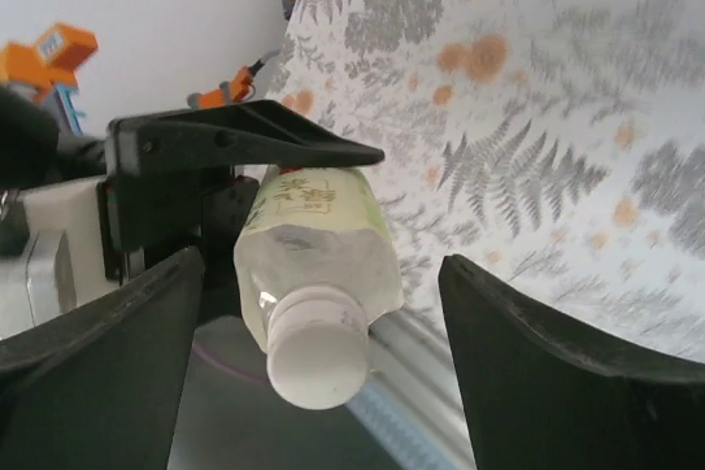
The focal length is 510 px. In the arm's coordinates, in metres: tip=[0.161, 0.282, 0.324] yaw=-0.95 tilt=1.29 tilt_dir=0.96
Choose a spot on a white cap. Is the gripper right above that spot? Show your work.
White cap: at (318, 361)
Where the gripper would land: (670, 304)
Offset right in the picture ~ -0.002 m
Offset up in the picture ~ -0.028 m
Picture right, in the arm's axes = (cos(yaw), sin(yaw)) = (cos(-0.95), sin(-0.95)) = (0.582, -0.813)
Picture up, in the arm's axes = (-sin(yaw), cos(yaw)) = (0.813, 0.582)
Move = offset right * picture right + offset up * picture up = -0.002 * (0.582, -0.813) + (-0.028) * (0.813, 0.582) = (-0.024, -0.015) m
New position = tip + move = (0.161, 0.282) + (-0.024, -0.015) = (0.137, 0.267) m
Length of the move = sqrt((-0.024)**2 + (-0.015)**2) = 0.028 m
Lined up (within 0.02 m)? 0.028 >= 0.02, so no
